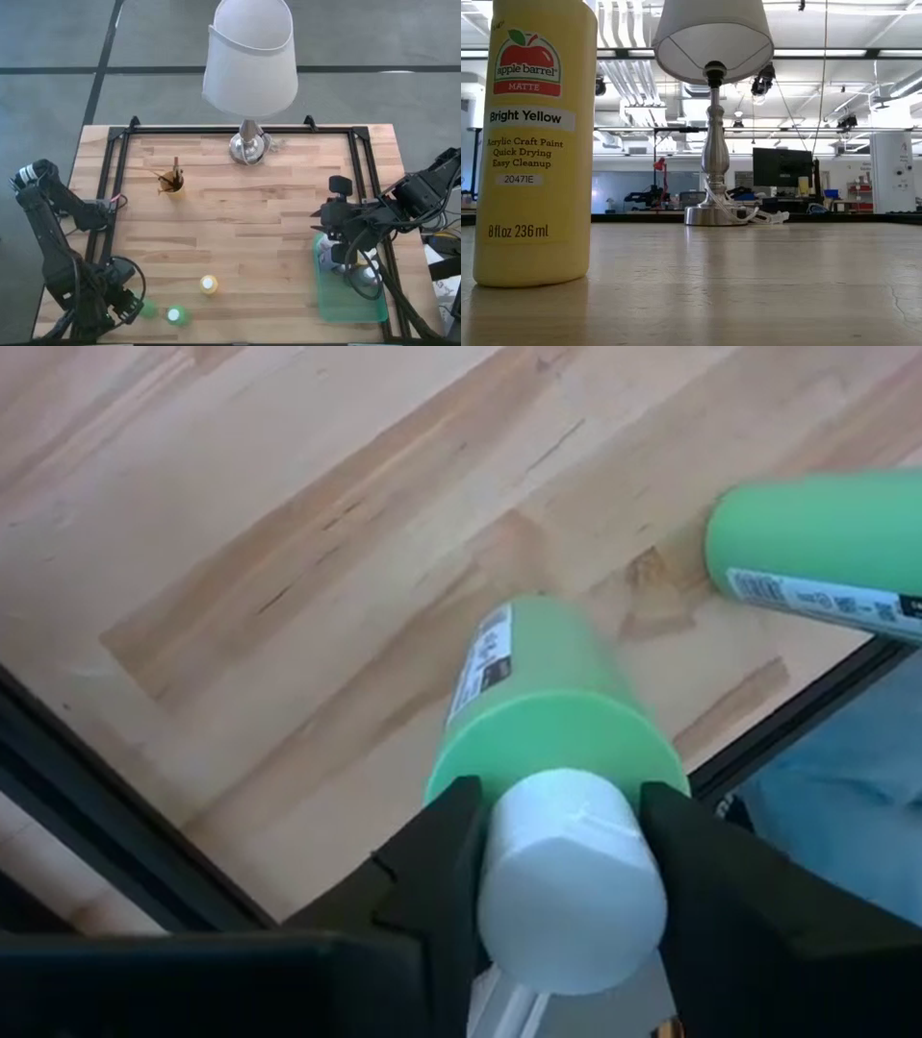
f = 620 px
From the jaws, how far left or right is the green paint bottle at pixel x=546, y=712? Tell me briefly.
From here, 0.3 cm left.
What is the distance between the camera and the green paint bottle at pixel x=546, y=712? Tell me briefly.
About 10.6 cm.
